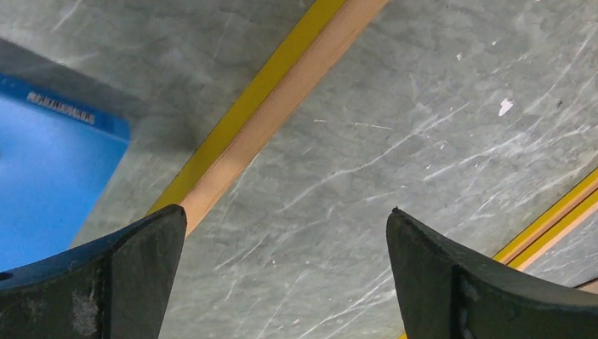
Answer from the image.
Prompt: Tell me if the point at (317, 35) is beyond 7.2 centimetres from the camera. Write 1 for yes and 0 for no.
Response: 1

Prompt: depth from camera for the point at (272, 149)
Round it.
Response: ~19 centimetres

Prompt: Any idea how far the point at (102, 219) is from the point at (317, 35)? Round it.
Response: ~13 centimetres

